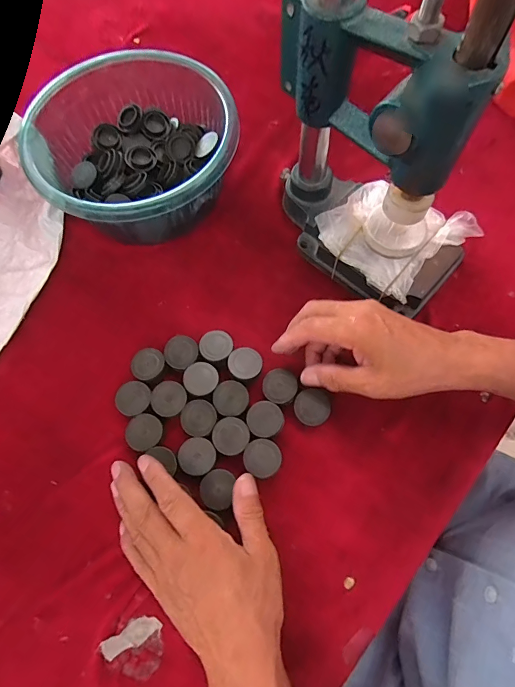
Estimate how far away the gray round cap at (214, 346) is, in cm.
38.6
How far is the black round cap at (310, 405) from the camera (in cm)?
35.4
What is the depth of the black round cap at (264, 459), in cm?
34.2
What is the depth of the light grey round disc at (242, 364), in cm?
37.9
